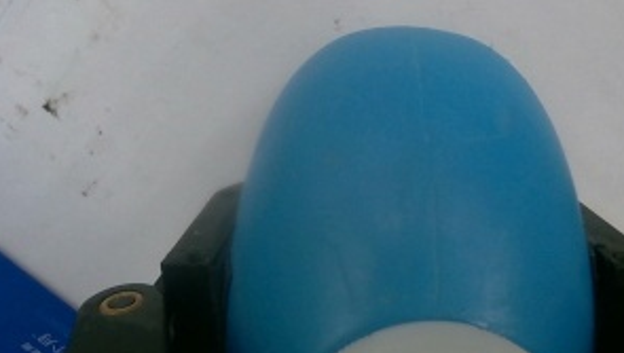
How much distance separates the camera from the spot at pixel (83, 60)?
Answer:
21.8 cm
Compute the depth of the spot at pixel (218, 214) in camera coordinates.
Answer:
9.6 cm
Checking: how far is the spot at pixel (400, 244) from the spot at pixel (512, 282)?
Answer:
1.9 cm
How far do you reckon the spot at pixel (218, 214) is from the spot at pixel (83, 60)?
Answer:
16.2 cm
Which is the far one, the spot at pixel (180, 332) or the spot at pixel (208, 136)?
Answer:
The spot at pixel (208, 136)
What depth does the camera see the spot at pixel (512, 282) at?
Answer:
7.1 cm
